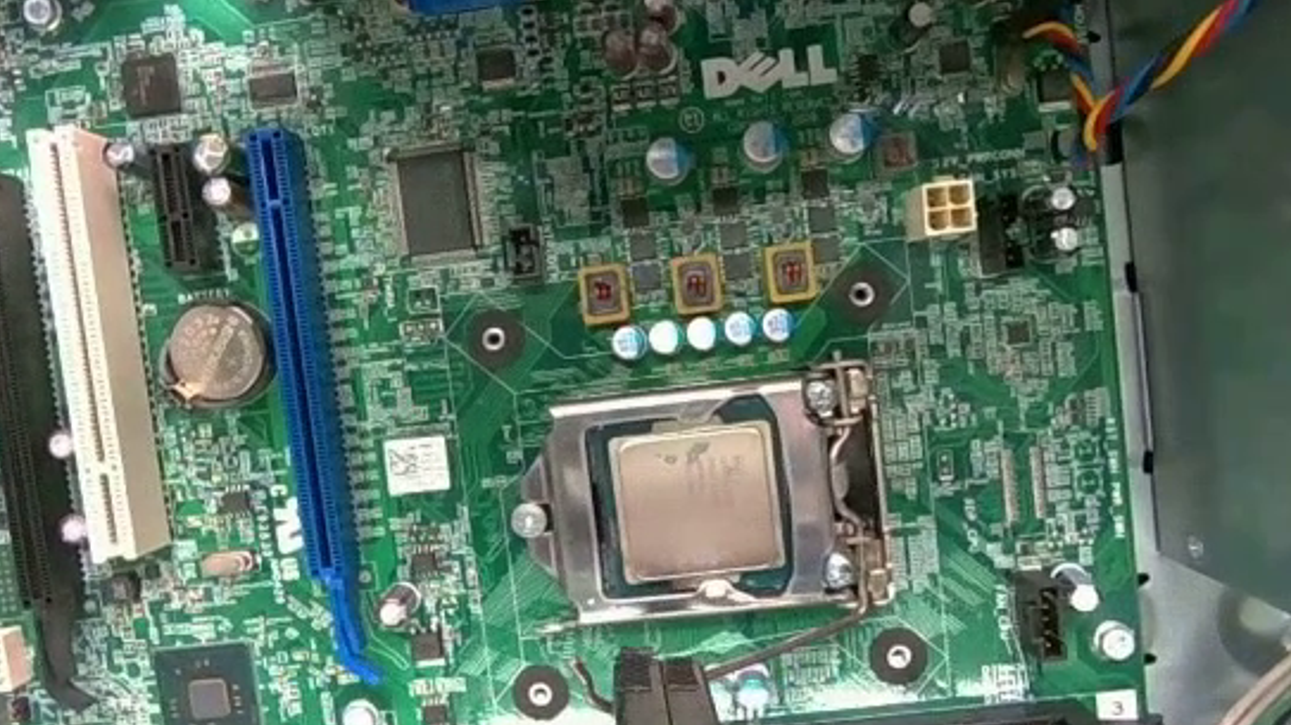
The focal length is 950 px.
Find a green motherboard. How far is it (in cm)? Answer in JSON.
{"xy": [586, 200], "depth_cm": 19.2}
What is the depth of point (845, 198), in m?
0.19
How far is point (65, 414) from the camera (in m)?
0.19
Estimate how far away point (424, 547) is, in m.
0.20
